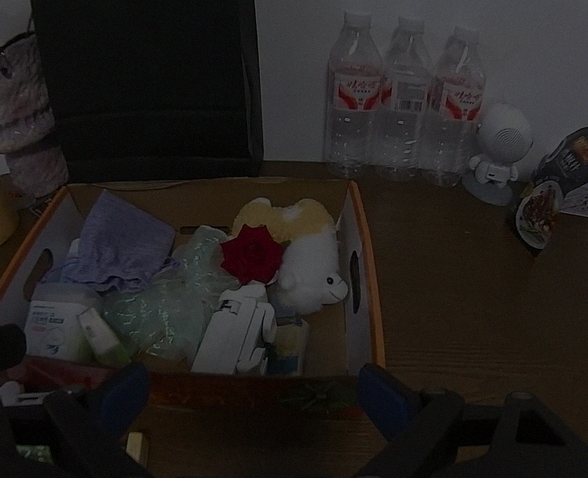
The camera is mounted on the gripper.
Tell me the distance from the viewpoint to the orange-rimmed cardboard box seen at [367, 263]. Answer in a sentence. I'd estimate 0.316 meters.
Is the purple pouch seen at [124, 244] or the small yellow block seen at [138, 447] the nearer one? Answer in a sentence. The small yellow block is closest.
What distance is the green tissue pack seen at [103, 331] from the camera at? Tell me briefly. Approximately 0.262 meters.
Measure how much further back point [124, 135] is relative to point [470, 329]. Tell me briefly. Something like 0.090 meters.
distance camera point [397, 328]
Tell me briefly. Roughly 0.356 meters.
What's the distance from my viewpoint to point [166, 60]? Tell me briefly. Close to 0.381 meters.
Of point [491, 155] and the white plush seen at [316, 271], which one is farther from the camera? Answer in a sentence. Point [491, 155], it's more distant.
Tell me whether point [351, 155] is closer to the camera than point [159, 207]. No
